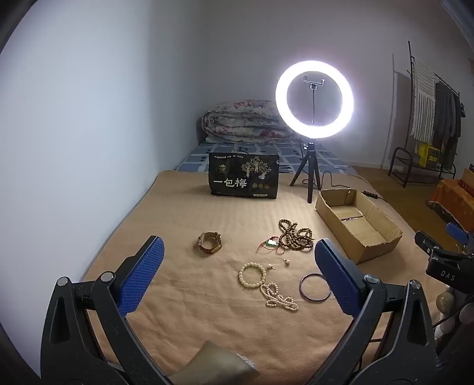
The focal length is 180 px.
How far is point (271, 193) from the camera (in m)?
0.61
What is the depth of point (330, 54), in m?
1.32
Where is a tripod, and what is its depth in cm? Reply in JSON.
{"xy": [310, 157], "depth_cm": 59.4}
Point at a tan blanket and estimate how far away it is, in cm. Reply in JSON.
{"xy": [195, 301], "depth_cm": 28.7}
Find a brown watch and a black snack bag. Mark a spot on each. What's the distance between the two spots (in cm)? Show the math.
Brown watch: at (213, 237), depth ≈ 44.2 cm
Black snack bag: at (236, 174), depth ≈ 61.1 cm
Gap across the image ≈ 17.7 cm
Depth gap = 61.1 − 44.2 = 16.9 cm
Straight-line distance = √(gap across the image² + depth gap²) = √(17.7² + 16.9²) = 24.5 cm
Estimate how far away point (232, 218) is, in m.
0.52
